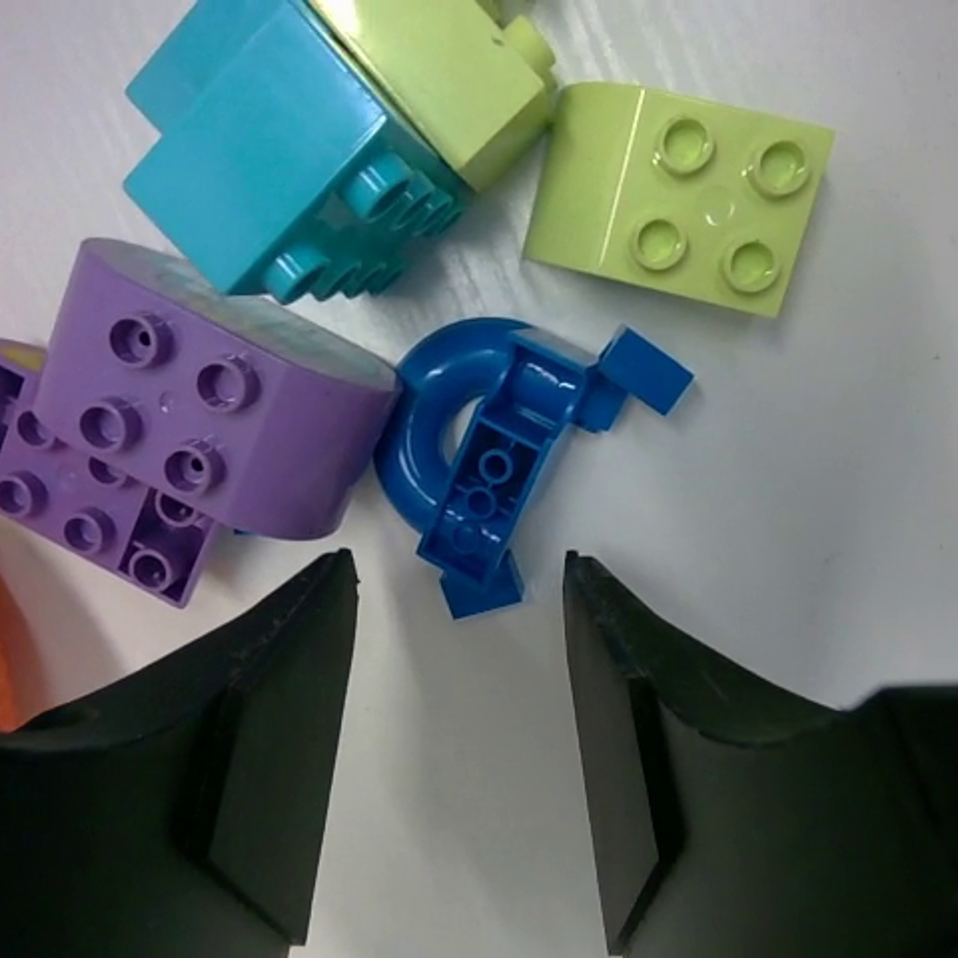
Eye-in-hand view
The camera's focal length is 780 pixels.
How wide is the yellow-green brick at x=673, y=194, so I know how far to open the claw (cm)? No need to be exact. About 3 cm.
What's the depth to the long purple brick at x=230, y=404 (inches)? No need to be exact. About 5 in.
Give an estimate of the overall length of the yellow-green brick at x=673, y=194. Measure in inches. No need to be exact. About 2 in.
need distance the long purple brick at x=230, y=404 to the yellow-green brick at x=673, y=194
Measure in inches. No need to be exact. About 3 in.
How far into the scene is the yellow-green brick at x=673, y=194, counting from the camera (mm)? About 132 mm.
